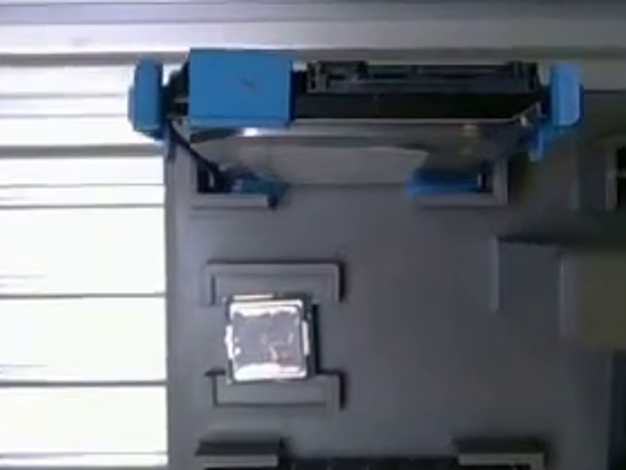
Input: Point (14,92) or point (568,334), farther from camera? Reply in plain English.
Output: Between point (14,92) and point (568,334), the greater distance from the camera belongs to point (14,92).
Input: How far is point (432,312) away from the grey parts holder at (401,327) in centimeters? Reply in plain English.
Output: Between point (432,312) and the grey parts holder at (401,327), the distance is 1.5 cm.
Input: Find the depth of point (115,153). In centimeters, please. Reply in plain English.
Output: Along the camera's viewing axis, point (115,153) is 39.0 cm out.
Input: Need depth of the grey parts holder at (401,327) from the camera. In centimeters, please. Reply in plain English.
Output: The grey parts holder at (401,327) is at a depth of 38.0 cm.
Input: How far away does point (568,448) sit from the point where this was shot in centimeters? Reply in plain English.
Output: The z-distance from the camera to point (568,448) is 37.8 cm.
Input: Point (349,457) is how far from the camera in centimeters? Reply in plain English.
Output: Looking through the camera, point (349,457) is about 38.0 cm away.
